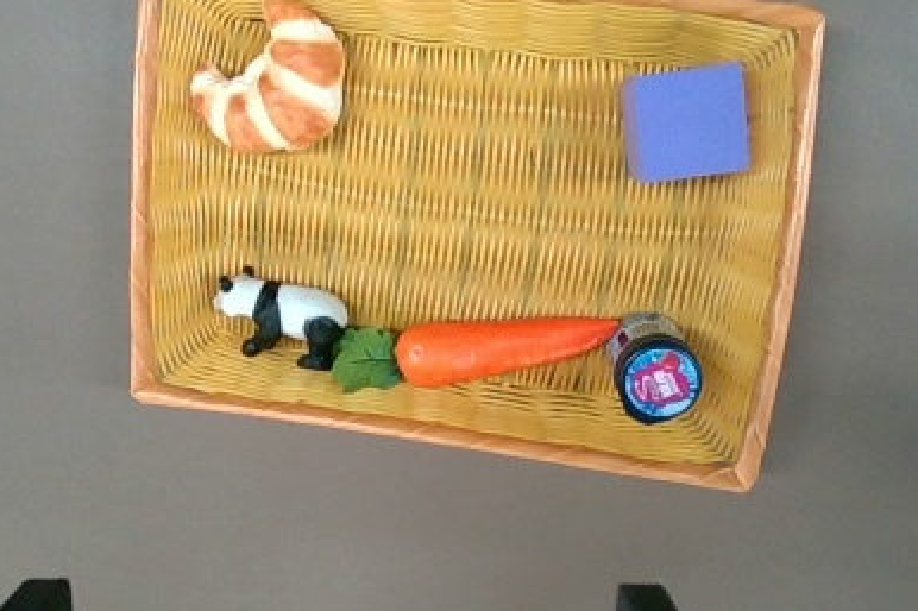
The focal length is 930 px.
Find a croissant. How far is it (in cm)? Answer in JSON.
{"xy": [281, 103], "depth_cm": 56.0}
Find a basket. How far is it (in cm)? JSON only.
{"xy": [472, 196], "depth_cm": 60.4}
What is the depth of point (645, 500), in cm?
62.8
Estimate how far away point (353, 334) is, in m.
0.60
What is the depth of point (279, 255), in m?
0.63
